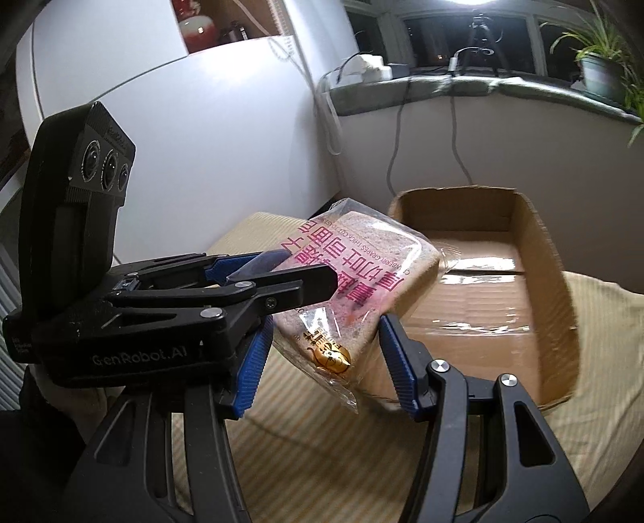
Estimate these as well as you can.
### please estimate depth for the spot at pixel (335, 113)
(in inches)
23.4

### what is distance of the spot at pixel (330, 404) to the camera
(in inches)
7.6

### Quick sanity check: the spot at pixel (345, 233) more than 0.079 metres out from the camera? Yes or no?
Yes.

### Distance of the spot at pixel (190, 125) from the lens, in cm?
39.1

